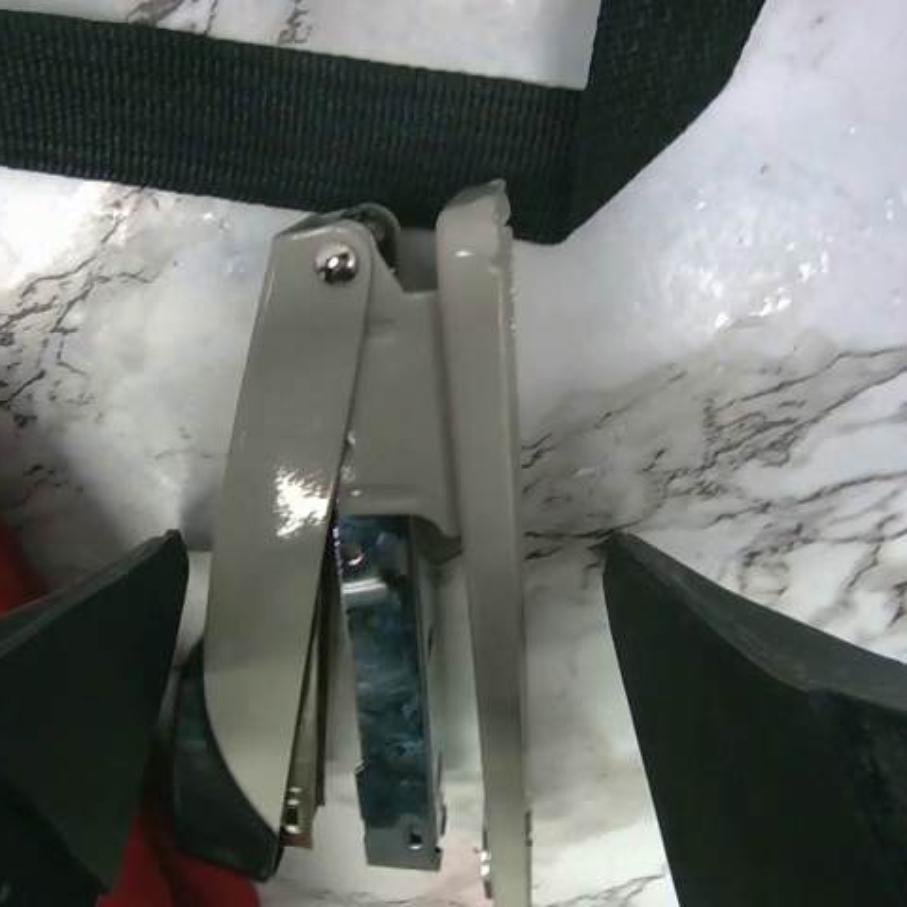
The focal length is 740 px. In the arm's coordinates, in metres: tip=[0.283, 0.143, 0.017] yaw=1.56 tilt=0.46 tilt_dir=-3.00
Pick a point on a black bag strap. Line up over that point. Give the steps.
Black bag strap: pixel (136, 104)
Where the gripper would land: (392, 556)
Gap right in the image ≈ -0.038 m
Gap up in the image ≈ 0.083 m
Image right, in the arm's axes = (cos(yaw), sin(yaw)) = (cos(1.56), sin(1.56)) = (0.011, 1.000)
Image up, in the arm's axes = (-sin(yaw), cos(yaw)) = (-1.000, 0.011)
Move = gap right × image right + gap up × image up = -0.038 × (0.011, 1.000) + 0.083 × (-1.000, 0.011) = (-0.083, -0.037) m
Goal = tip + move = (0.283, 0.143) + (-0.083, -0.037) = (0.200, 0.106) m
Distance to move = √((-0.083)² + (-0.037)²) = 0.091 m
Lined up already (within 0.02 m)? 0.091 ≥ 0.02, so no
